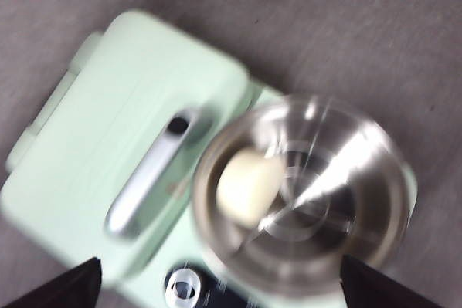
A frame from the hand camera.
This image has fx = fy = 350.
Which is more near to the fingers, the smooth bun or the steamer?
Answer:
The smooth bun.
